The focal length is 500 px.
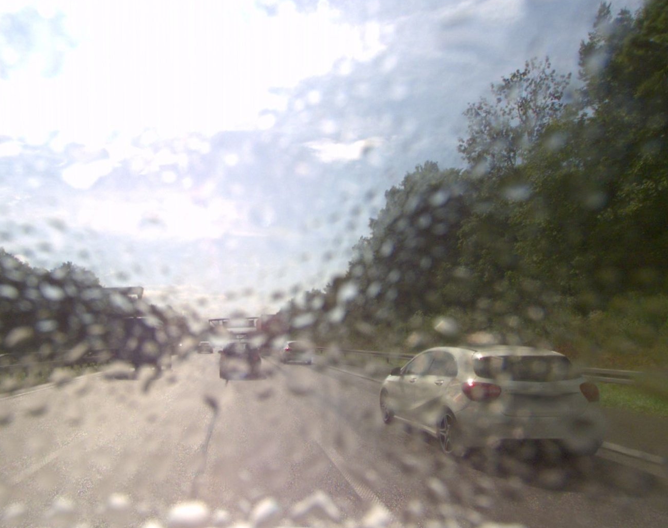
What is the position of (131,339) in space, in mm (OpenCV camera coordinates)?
(-8749, 3124, 20211)

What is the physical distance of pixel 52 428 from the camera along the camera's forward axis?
786 cm

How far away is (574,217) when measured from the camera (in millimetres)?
26017

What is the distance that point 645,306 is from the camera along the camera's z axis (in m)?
19.7

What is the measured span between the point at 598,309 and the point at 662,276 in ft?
12.1

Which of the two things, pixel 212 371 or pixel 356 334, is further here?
pixel 356 334

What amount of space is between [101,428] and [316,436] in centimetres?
376

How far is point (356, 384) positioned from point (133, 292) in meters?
34.5

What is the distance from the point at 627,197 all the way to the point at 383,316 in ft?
124

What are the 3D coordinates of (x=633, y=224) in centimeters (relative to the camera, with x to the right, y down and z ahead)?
(1282, -146, 2602)

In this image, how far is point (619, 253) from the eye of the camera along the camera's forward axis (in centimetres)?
2221

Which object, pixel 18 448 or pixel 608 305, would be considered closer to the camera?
pixel 18 448

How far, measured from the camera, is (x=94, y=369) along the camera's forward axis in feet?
75.8

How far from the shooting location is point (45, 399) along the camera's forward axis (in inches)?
467

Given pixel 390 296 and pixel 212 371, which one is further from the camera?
pixel 390 296

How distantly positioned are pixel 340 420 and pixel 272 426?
141cm

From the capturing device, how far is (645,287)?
82.9 ft

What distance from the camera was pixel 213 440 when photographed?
23.5 feet

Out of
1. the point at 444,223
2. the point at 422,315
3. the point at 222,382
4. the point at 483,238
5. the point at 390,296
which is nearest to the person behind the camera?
the point at 222,382

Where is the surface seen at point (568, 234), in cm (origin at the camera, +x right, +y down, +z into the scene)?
(968, -101, 2456)

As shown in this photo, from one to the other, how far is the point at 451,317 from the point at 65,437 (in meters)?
28.0

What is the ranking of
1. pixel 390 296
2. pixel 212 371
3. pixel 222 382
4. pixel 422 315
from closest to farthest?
pixel 222 382 < pixel 212 371 < pixel 422 315 < pixel 390 296

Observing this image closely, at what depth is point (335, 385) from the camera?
54.8 feet
